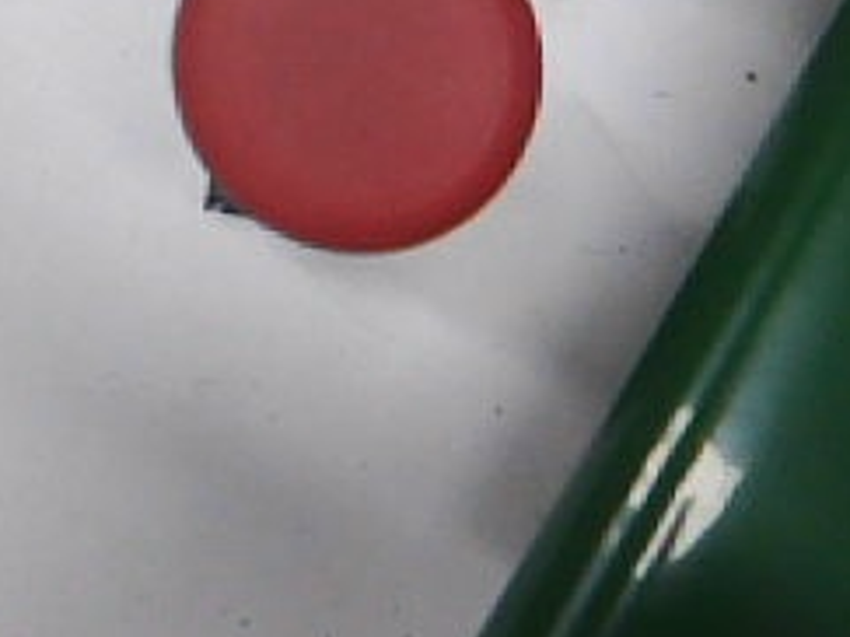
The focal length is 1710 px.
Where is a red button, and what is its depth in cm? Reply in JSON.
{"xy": [362, 47], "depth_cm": 17.8}
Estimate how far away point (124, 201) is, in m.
0.25
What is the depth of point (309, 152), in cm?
17.8
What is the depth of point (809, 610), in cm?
19.4
